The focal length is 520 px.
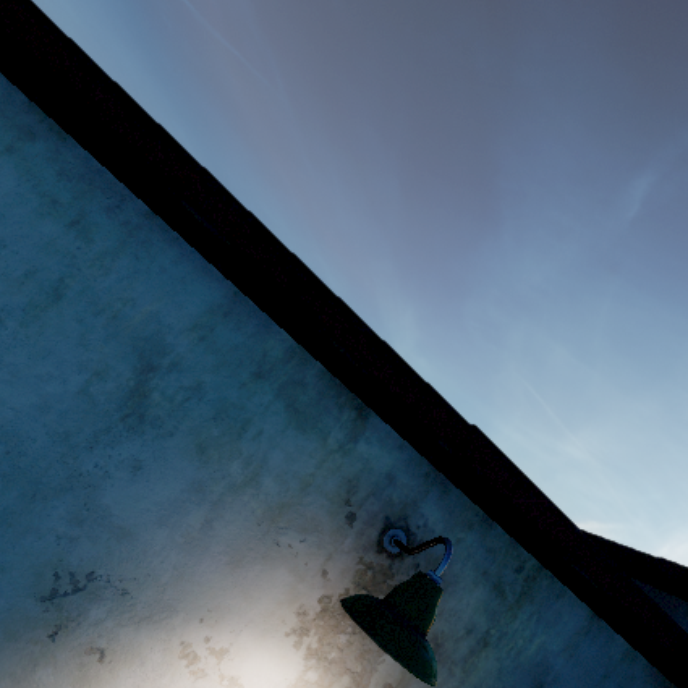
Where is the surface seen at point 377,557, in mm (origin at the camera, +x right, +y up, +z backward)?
(163, -1020, -2346)

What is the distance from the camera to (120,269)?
2.24 m

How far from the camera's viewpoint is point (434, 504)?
244 cm

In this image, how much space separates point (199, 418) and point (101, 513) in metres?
0.53

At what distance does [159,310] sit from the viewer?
2.25m

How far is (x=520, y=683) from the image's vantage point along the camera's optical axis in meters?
2.44

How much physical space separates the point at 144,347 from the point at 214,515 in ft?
2.49

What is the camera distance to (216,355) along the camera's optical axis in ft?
7.50

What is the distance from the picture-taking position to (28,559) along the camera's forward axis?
80.5 inches

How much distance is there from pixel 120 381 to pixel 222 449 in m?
0.48

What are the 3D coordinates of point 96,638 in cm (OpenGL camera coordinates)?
(-99, -119, -206)

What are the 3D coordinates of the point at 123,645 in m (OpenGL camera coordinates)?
(-0.89, -1.24, -2.08)

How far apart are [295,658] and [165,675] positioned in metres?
0.54

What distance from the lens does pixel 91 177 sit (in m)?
2.25

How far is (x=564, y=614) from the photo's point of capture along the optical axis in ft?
8.33

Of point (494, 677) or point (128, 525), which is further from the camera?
point (494, 677)

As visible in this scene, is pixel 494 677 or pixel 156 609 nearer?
pixel 156 609

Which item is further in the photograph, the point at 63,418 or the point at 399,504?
the point at 399,504

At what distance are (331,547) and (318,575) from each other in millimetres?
135

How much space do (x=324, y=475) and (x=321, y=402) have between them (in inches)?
13.1

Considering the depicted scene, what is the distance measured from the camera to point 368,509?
2.36 meters
